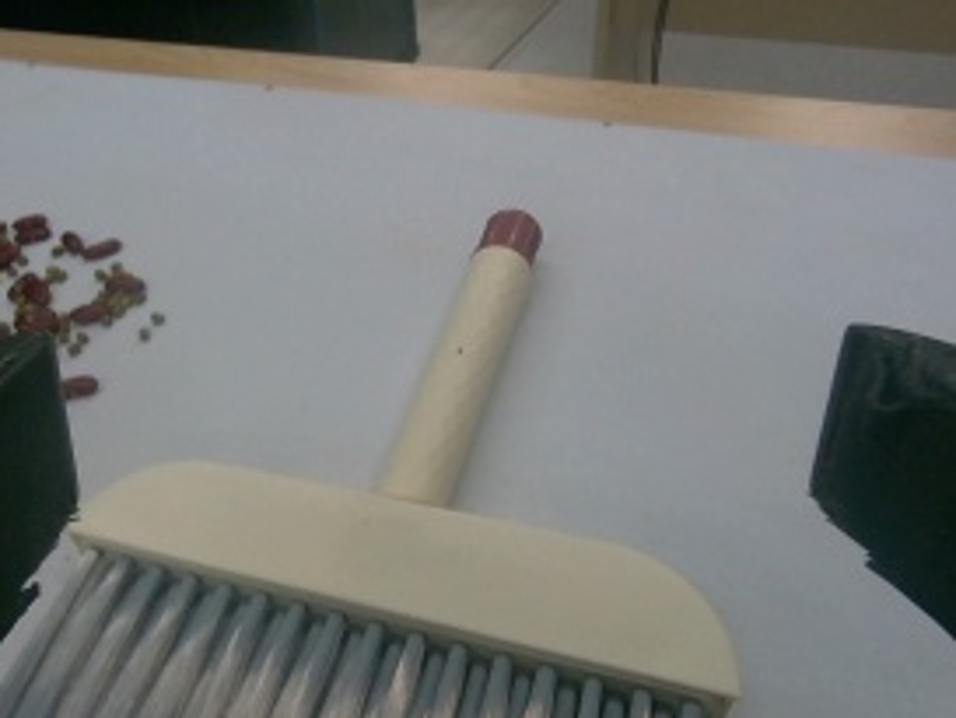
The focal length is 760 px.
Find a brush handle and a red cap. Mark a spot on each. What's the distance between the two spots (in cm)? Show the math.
Brush handle: at (418, 478), depth ≈ 20.9 cm
Red cap: at (516, 232), depth ≈ 27.9 cm
Gap across the image ≈ 8.8 cm
Depth gap = 27.9 - 20.9 = 7.0 cm
Distance = sqrt(gap across the image^2 + depth gap^2) = sqrt(8.8^2 + 7.0^2) = 11.2 cm
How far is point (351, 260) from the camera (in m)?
0.310
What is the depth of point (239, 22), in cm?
153.9
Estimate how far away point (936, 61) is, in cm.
119.9
